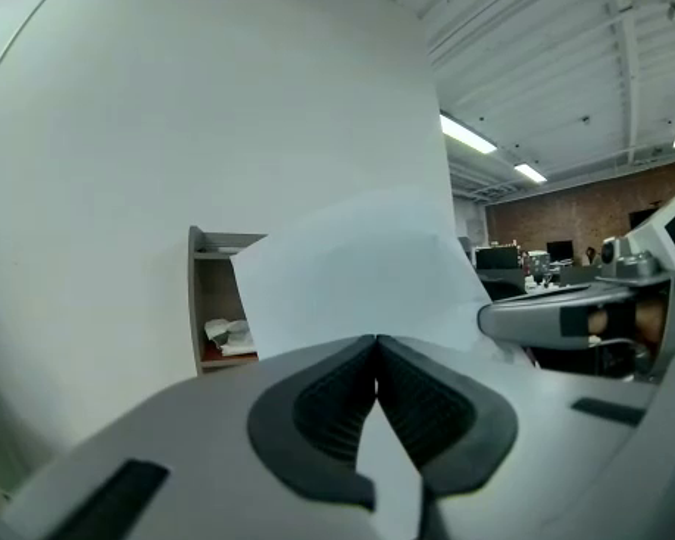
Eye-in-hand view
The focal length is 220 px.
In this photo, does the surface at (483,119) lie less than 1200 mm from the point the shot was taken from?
no

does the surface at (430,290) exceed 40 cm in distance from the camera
no

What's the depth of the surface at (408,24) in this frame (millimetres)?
815 mm

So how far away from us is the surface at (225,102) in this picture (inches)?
20.5 in

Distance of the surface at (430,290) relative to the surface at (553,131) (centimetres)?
374.6 cm

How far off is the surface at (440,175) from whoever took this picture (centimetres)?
87.5 cm

